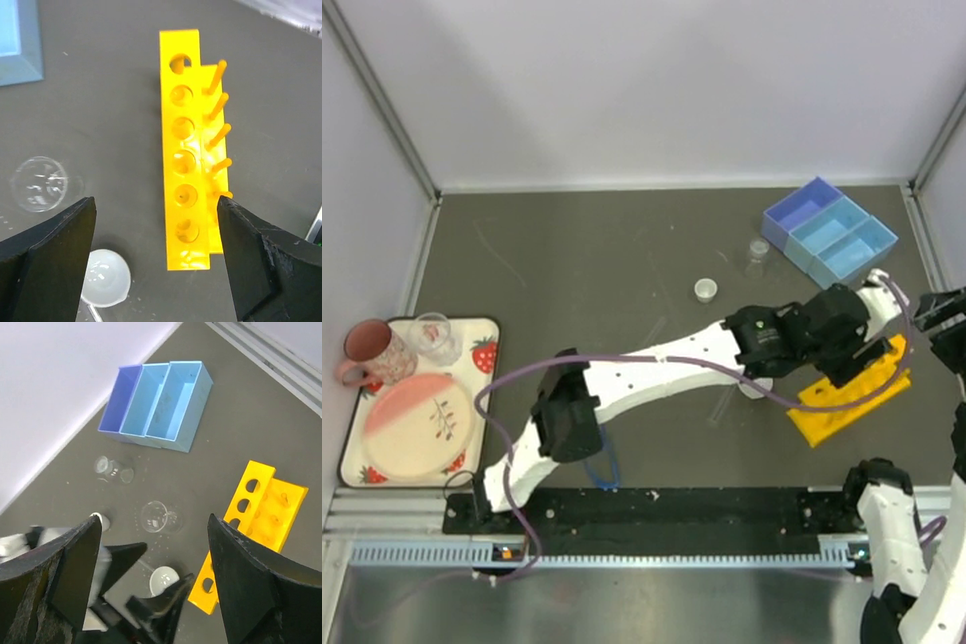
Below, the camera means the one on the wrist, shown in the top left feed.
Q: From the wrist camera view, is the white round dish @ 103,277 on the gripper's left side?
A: yes
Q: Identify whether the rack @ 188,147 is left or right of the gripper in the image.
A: right
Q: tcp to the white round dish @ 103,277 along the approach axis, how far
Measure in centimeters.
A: roughly 2.8 cm
